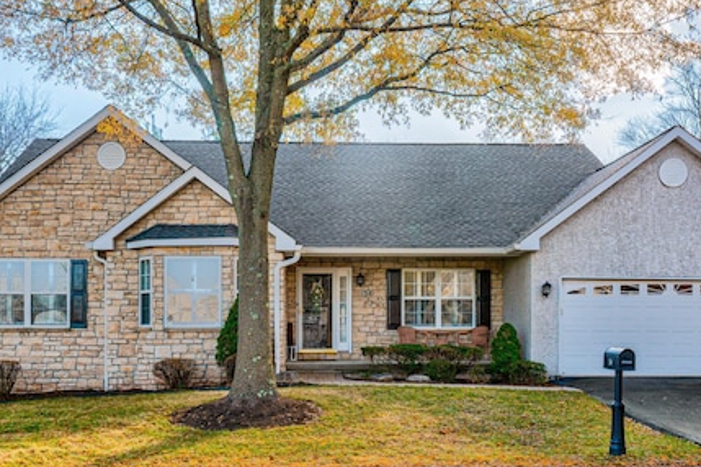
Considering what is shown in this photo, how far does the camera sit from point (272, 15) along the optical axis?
33.6 feet

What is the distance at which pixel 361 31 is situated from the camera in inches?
407

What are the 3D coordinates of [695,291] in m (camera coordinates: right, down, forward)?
(7.48, 1.26, 13.60)

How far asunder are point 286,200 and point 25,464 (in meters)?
10.6

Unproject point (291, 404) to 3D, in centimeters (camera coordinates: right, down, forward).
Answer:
(-89, 262, 970)

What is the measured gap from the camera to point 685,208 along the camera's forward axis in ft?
44.6

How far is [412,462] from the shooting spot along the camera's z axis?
6989 millimetres

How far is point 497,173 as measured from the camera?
18.3 metres

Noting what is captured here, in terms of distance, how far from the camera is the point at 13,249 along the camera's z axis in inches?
546

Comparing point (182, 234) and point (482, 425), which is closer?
point (482, 425)

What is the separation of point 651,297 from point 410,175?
24.2ft

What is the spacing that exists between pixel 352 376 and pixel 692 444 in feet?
24.2

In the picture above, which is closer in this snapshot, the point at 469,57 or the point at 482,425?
the point at 482,425

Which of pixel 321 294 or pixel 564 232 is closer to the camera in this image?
pixel 564 232

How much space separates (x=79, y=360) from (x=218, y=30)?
7.66 metres

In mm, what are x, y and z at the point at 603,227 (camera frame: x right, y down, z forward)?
(5443, -116, 13603)

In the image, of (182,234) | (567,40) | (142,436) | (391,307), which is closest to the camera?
(142,436)

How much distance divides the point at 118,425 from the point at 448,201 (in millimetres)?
10325

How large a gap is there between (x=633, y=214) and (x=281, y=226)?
7991mm

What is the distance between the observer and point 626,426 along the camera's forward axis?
29.1 ft

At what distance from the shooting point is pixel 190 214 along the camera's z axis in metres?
13.6

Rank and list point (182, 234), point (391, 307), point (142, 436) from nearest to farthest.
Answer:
1. point (142, 436)
2. point (182, 234)
3. point (391, 307)

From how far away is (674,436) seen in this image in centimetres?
826
